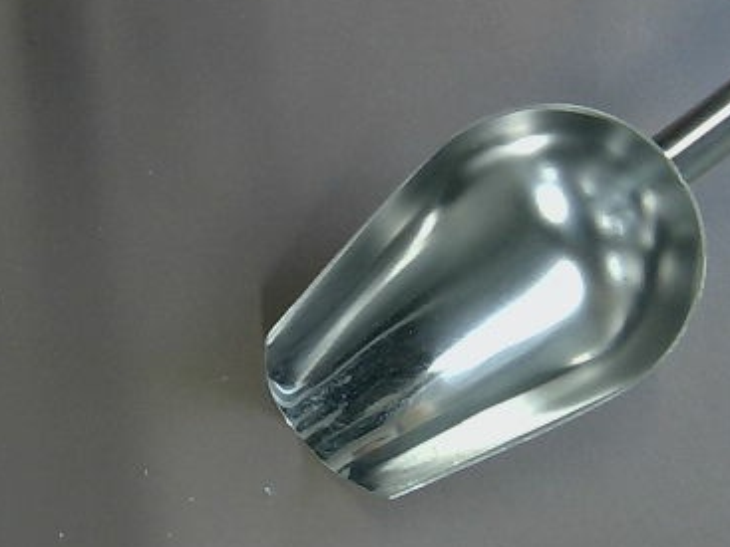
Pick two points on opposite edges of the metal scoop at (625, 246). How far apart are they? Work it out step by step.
True size ≈ 8.4 cm
Edges: (558, 106), (673, 344)
Size in the image = sqrt((673 - 558)^2 + (344 - 106)^2) = 264 px
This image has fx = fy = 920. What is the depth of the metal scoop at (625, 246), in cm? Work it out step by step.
Distance from the camera = focal length * true size / size in the image = 920 * 8.4 / 264 = 29.3 cm
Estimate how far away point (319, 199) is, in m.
0.328
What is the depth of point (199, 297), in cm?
32.8
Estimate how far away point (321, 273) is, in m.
0.329
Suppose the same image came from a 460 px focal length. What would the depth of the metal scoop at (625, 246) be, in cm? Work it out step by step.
Distance from the camera = focal length * true size / size in the image = 460 * 8.4 / 264 = 14.6 cm
